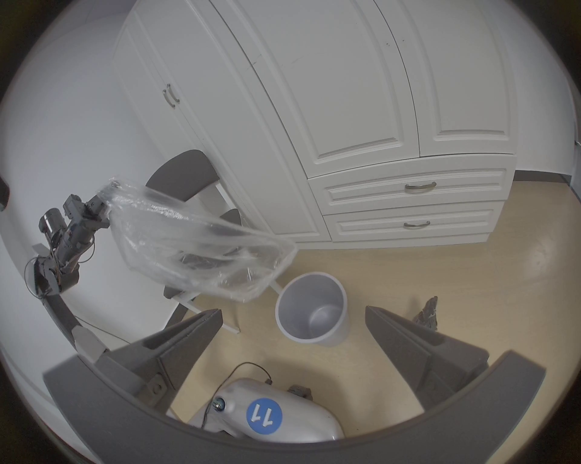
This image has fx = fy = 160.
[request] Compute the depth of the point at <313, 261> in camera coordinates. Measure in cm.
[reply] 86.5cm from the camera.
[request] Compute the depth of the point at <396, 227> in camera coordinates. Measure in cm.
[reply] 59.7cm from the camera.
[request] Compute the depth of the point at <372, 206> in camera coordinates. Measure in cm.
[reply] 56.4cm from the camera.
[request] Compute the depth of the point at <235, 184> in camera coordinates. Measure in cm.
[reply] 74.1cm from the camera.
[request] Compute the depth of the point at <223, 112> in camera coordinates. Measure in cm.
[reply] 47.3cm from the camera.
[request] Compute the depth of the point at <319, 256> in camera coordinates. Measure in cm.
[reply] 87.6cm from the camera.
